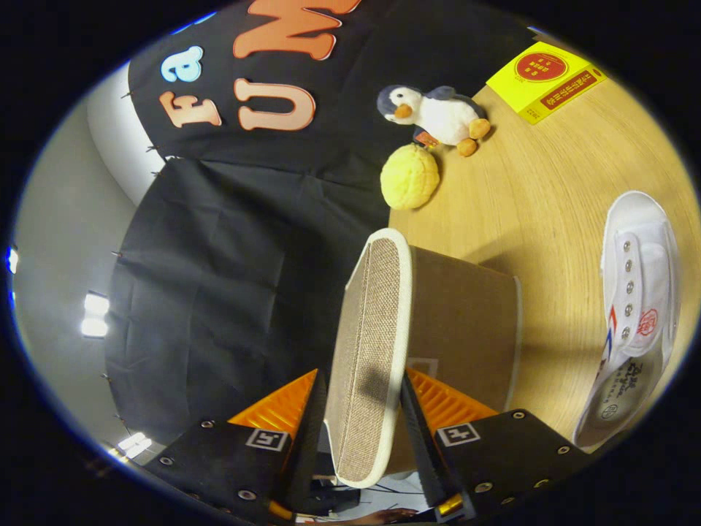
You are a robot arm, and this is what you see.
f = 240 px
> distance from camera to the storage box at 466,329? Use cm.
19.7 centimetres
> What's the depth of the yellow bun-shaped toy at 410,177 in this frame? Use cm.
46.8 centimetres
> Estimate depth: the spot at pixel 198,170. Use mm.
1020 millimetres
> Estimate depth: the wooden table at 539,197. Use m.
0.234 metres
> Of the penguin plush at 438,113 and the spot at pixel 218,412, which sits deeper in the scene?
the spot at pixel 218,412
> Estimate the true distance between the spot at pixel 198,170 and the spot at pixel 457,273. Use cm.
136.3 centimetres
